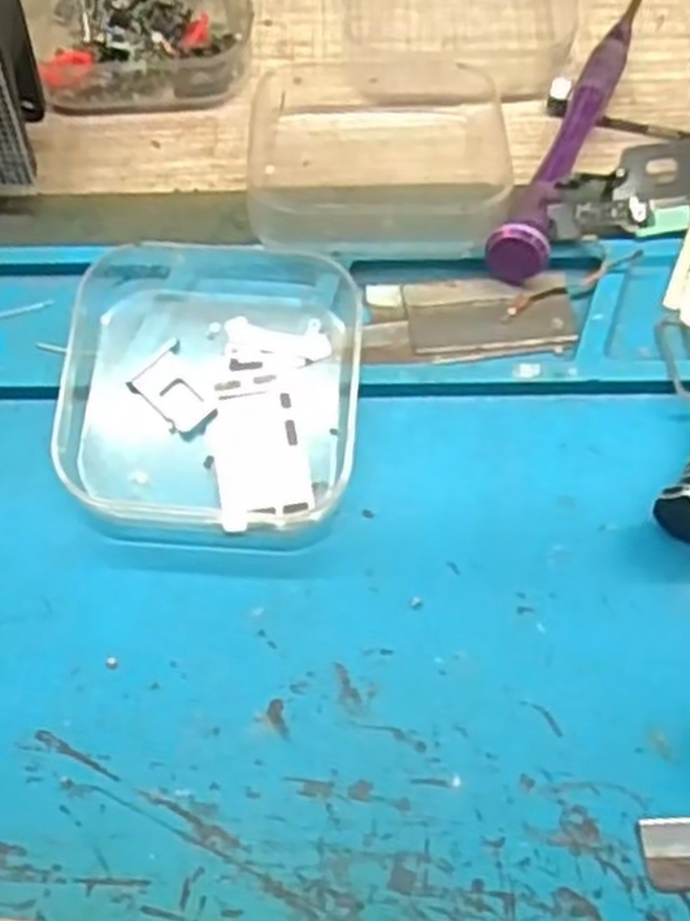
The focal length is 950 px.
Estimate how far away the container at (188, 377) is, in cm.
21.2
